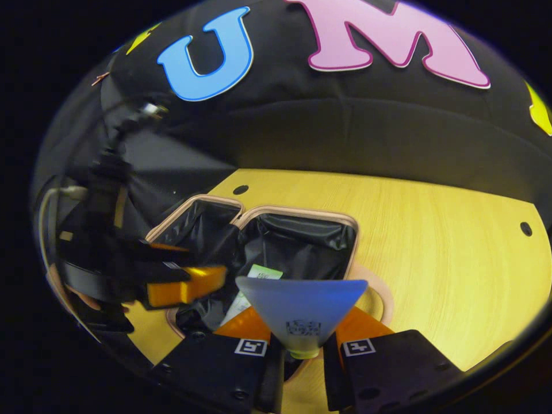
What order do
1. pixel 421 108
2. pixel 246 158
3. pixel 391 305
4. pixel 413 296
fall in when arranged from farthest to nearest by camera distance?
pixel 246 158 → pixel 421 108 → pixel 413 296 → pixel 391 305

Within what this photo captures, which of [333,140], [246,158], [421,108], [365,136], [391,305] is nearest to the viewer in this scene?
[391,305]

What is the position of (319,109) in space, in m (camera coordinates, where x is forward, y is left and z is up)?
(0.331, -0.085, 0.235)

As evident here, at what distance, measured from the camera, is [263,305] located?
2.76 inches

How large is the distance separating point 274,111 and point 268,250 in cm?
34.9

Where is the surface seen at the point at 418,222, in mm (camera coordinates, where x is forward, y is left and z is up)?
(299, -294, -35)

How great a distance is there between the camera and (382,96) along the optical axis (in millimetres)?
244

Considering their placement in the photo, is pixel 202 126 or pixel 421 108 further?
pixel 202 126

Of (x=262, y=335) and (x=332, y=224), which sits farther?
(x=332, y=224)

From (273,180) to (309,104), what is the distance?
0.965 feet

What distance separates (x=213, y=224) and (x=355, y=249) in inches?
12.09

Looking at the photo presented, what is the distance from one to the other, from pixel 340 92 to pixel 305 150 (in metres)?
0.21

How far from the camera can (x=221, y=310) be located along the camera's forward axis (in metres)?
0.26

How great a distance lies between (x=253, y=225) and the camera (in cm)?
38.0

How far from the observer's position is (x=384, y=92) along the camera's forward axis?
0.23m

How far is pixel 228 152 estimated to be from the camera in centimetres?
56.5

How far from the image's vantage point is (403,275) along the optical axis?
22.8cm

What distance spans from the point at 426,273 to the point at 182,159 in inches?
31.04

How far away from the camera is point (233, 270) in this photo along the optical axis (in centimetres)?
32.4

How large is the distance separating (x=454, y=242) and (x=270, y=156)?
53.3cm

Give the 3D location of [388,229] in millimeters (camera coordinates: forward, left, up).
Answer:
(314, -223, -51)

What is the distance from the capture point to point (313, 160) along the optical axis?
0.48 metres

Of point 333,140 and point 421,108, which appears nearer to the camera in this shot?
point 421,108
